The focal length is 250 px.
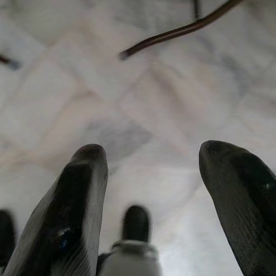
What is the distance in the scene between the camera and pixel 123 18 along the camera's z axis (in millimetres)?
836

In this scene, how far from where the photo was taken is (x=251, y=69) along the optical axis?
0.83m

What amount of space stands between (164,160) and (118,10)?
547mm

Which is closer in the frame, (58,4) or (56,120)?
(56,120)

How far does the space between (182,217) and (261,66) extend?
1.866 ft

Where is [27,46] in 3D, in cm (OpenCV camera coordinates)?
(-36.7, -30.4, 79.6)

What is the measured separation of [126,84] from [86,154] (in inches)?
27.44

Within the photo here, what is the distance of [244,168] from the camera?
7.2 cm

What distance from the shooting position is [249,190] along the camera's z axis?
6.6cm

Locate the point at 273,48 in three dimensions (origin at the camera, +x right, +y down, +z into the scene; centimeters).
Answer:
(46.3, -30.5, 85.4)

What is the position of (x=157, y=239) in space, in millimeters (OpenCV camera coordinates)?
(48, 253, 623)

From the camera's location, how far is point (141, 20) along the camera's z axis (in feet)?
2.75

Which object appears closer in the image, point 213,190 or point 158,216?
point 213,190

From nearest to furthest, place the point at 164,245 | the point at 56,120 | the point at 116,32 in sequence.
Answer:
the point at 164,245, the point at 56,120, the point at 116,32

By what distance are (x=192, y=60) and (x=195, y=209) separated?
46.7 cm

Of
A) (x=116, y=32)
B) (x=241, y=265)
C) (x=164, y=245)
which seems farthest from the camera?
(x=116, y=32)

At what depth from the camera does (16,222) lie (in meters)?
0.62

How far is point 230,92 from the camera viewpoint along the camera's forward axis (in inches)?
31.50

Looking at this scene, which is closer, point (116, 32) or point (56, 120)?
point (56, 120)

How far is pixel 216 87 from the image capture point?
31.32 inches

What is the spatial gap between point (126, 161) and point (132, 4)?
55.8 centimetres

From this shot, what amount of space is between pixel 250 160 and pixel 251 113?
796 mm

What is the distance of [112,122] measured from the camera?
2.340 ft
